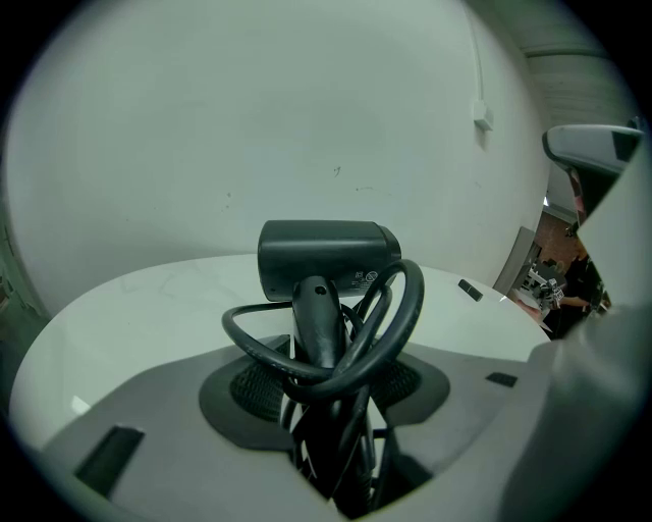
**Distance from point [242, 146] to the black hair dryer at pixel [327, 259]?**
13.2 in

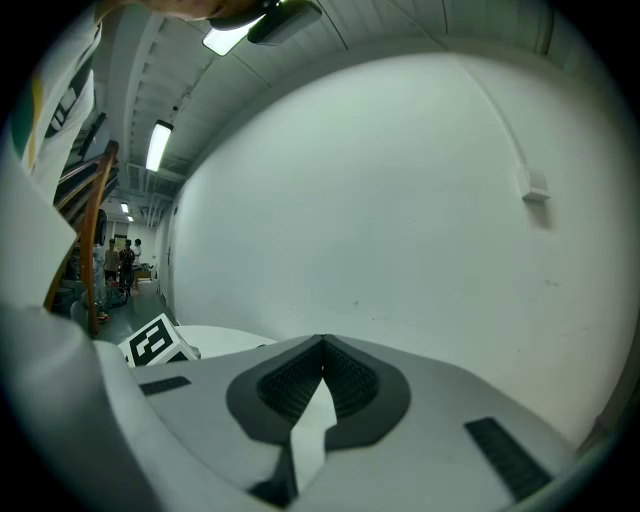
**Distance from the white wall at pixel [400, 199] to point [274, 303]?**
23.3 in

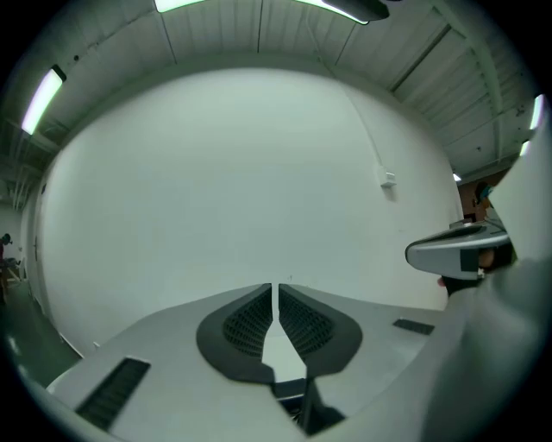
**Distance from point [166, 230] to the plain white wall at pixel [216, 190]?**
9.1 in

